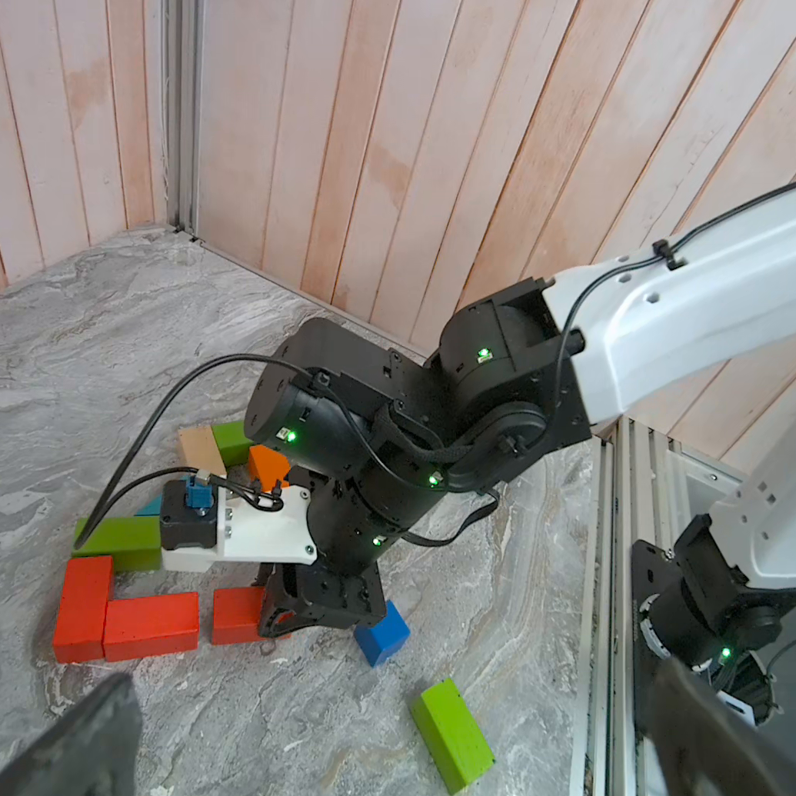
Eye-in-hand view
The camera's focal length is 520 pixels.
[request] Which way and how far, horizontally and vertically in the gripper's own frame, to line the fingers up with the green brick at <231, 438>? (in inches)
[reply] 6.1 in left and 6.6 in down
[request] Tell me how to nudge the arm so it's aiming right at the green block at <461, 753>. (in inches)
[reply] 1.9 in right and 11.2 in down
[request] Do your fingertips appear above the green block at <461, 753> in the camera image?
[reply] yes
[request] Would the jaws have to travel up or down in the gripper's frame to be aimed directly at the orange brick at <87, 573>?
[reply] down
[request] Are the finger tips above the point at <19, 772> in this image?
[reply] yes
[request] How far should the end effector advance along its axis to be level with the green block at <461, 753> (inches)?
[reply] ~6.0 in
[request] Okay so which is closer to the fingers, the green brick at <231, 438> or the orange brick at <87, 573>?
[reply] the orange brick
